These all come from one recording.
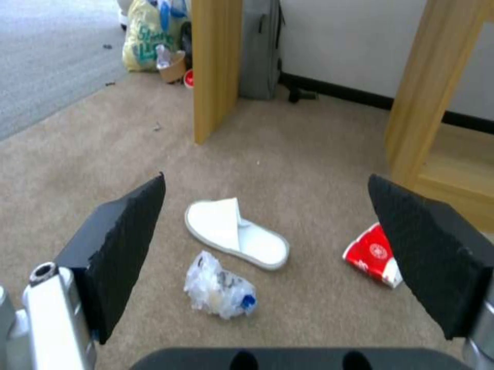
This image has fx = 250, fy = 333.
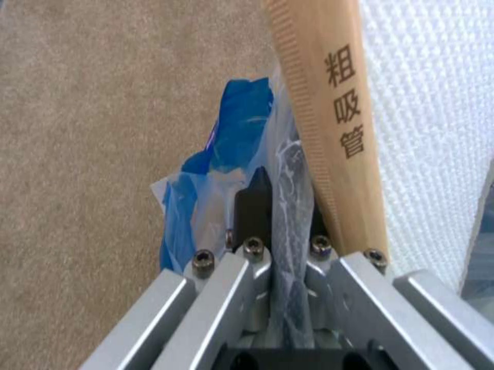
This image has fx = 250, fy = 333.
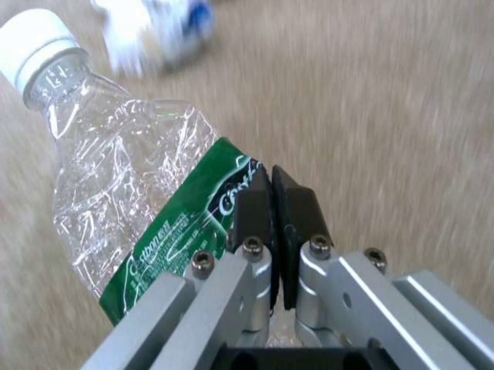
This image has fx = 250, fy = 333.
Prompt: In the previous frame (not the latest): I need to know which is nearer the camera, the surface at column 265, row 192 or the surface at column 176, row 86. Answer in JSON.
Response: {"result": "surface at column 265, row 192"}

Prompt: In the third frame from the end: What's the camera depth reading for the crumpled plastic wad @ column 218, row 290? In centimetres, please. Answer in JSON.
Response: {"result_cm": 45.8}

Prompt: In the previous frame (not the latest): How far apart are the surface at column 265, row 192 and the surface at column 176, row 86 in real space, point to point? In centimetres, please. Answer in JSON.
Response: {"result_cm": 41.0}

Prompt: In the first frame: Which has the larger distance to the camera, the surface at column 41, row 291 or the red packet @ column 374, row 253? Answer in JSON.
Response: {"result": "red packet @ column 374, row 253"}

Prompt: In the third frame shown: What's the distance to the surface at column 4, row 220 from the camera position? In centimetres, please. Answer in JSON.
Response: {"result_cm": 25.8}

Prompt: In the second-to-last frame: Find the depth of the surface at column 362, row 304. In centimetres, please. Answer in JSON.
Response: {"result_cm": 7.5}

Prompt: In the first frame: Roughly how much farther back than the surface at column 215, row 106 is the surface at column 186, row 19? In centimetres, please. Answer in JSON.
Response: {"result_cm": 33.1}

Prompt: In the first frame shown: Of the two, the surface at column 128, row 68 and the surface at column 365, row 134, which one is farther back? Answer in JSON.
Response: {"result": "surface at column 128, row 68"}

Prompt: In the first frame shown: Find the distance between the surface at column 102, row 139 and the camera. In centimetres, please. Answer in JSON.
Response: {"result_cm": 86.3}

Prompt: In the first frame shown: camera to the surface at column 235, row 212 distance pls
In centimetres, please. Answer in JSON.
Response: {"result_cm": 61.0}

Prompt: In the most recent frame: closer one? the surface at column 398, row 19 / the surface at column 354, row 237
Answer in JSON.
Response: {"result": "surface at column 354, row 237"}

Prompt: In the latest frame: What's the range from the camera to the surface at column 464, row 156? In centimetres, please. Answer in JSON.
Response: {"result_cm": 21.3}

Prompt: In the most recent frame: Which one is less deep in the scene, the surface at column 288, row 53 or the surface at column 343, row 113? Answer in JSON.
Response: {"result": "surface at column 343, row 113"}

